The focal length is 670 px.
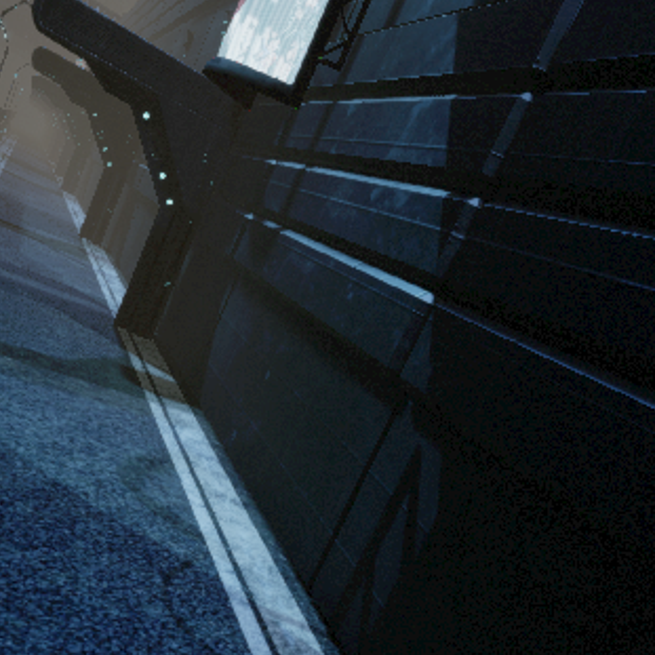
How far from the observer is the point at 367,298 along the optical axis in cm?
695

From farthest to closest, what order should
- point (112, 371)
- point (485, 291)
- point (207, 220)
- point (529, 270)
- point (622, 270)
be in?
point (207, 220) > point (112, 371) > point (485, 291) > point (529, 270) > point (622, 270)

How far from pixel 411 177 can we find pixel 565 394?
153 inches

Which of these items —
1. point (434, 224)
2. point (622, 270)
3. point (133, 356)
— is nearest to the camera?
point (622, 270)

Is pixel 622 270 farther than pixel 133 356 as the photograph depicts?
No

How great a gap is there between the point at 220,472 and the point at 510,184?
16.7 feet

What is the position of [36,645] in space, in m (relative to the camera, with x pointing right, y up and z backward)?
(-1.83, -2.03, -4.25)

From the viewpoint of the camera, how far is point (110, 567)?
17.9ft

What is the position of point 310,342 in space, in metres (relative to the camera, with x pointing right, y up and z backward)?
(-0.16, -0.22, -8.25)

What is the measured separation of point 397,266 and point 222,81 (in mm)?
6249

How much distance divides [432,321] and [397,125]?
2.96 meters

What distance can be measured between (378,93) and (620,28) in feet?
13.7

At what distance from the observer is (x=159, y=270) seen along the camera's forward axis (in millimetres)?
14118

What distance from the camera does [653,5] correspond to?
488cm

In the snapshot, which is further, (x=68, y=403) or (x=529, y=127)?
(x=68, y=403)

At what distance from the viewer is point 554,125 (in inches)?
210

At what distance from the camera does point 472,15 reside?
721cm

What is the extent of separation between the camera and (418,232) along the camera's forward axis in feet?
21.5

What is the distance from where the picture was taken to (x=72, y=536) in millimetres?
5707

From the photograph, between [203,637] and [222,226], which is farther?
[222,226]

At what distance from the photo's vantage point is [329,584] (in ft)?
19.7

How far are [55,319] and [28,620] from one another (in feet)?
28.7

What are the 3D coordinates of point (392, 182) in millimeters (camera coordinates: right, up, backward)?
(750, 1519, -7579)
